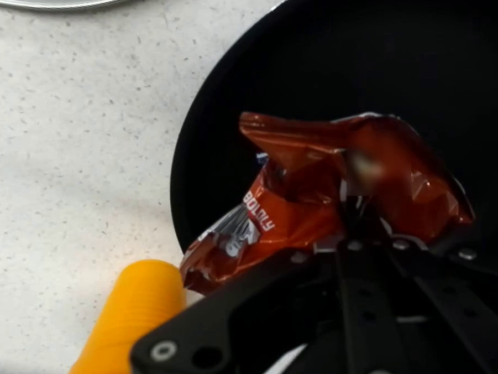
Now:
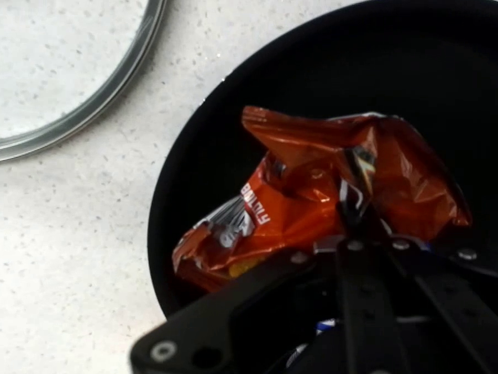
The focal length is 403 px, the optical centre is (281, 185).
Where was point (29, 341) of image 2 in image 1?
out of view
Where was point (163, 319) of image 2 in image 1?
[144, 224]
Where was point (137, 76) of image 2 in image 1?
out of view
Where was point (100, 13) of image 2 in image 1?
out of view
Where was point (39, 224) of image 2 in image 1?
[45, 92]
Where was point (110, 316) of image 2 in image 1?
[91, 209]
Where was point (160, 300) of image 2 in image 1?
[172, 193]
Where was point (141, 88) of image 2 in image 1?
out of view
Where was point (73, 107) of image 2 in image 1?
out of view
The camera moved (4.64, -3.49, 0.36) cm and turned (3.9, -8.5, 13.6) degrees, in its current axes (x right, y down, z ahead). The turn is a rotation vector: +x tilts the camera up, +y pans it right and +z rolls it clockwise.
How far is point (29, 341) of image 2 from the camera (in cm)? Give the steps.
Match in image 1: out of view, so can't triangulate
Depth: about 31.5 cm
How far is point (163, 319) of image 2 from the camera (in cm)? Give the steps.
Match in image 1: (144, 224)
Lens distortion: small
With the camera's turn undone = (144, 224) rotated by (-3.9, 8.5, -13.6) degrees = (222, 273)
Shift in x = 222 - 163 = 59 px
Pixels from centre = 222 - 281 = -59 px
Depth = (focal length * move right - pixels from centre * move ahead) / shift = (403 * 4.64 - (-59) * 0.36) / 59 = (1869.92 - (-21.24)) / 59 = 1891.16 / 59 = 32.1 cm
